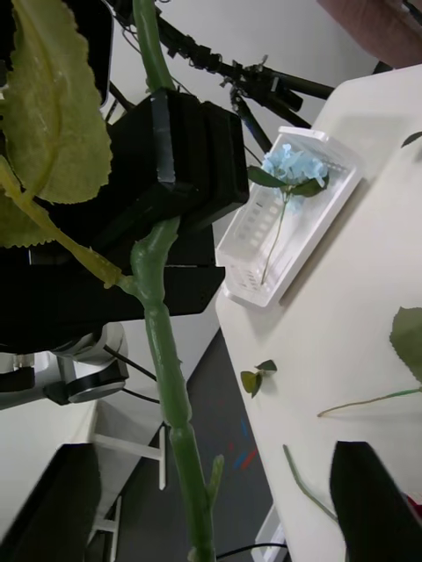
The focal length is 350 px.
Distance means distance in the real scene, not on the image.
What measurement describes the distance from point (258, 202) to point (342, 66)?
194.0 centimetres

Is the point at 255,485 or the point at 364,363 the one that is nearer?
the point at 364,363

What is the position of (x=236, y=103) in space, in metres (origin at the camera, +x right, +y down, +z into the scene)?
(0.098, -0.593, 1.135)

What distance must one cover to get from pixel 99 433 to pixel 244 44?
335.2 centimetres

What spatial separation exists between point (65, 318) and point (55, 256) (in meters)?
0.020

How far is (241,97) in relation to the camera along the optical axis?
111.8 cm

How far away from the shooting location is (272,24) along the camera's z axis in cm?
206.3

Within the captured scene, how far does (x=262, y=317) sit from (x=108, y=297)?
2.337 ft

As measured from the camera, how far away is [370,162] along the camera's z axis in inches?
25.81

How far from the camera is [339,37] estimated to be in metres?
2.153

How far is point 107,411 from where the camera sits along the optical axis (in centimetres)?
315.9

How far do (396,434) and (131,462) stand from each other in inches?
142.93

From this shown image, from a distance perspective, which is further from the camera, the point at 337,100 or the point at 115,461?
the point at 115,461

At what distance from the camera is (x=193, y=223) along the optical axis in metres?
0.117

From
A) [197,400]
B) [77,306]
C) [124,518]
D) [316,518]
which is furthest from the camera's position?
[124,518]

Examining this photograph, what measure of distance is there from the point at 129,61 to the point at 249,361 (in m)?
2.007

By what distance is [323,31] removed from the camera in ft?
6.967

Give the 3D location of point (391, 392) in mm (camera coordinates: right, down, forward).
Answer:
(233, 140, 431)

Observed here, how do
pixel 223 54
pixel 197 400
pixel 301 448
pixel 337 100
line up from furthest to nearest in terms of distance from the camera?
1. pixel 197 400
2. pixel 223 54
3. pixel 337 100
4. pixel 301 448

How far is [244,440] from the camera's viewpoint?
2067mm

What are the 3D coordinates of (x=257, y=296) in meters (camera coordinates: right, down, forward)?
(0.113, 0.032, 0.773)

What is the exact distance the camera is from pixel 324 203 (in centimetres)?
72.6

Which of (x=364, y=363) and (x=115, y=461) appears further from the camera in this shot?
(x=115, y=461)
